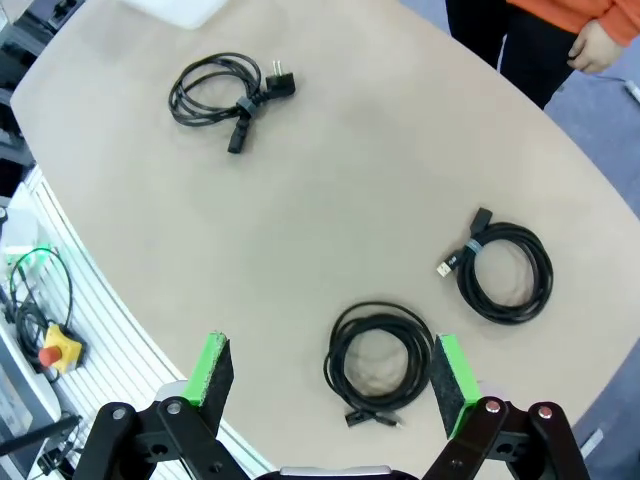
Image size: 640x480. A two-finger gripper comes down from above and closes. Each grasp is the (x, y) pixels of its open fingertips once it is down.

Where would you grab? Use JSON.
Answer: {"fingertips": [[197, 138], [225, 100]]}

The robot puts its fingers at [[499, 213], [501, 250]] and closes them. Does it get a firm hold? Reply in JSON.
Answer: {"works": true}

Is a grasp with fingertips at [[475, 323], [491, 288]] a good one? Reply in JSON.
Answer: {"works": true}

